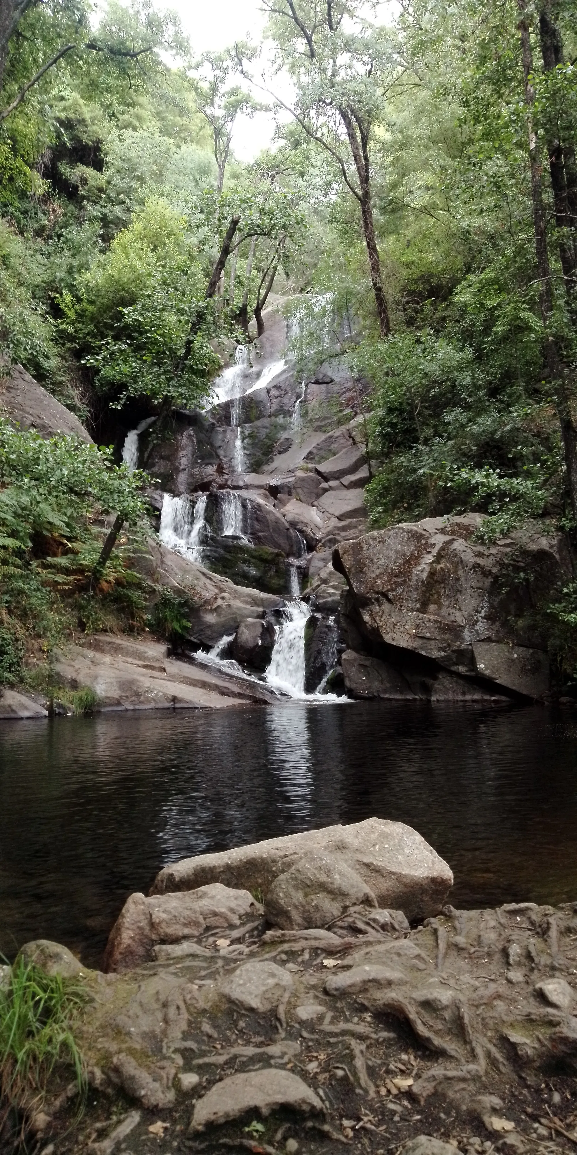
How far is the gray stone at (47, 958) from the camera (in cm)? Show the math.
Opposite edges: (26, 943), (81, 974)
Actual size: about 27.0 cm
Size in the image = sqrt((81 - 26)^2 + (974 - 943)^2) = 63 px
Focal length: about 730 px
Depth = focal length * actual size / size in the image = 730 * 27.0 / 63 = 312.9 cm
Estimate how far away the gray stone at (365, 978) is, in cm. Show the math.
Opposite edges: (324, 988), (401, 972)
Actual size: about 32.3 cm
Size in the image = sqrt((401 - 324)^2 + (988 - 972)^2) = 79 px
Depth = focal length * actual size / size in the image = 730 * 32.3 / 79 = 298.5 cm
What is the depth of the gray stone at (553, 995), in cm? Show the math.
Opposite edges: (541, 981), (570, 1009)
Actual size: about 16.2 cm
Size in the image = sqrt((570 - 541)^2 + (1009 - 981)^2) = 40 px
Depth = focal length * actual size / size in the image = 730 * 16.2 / 40 = 295.6 cm
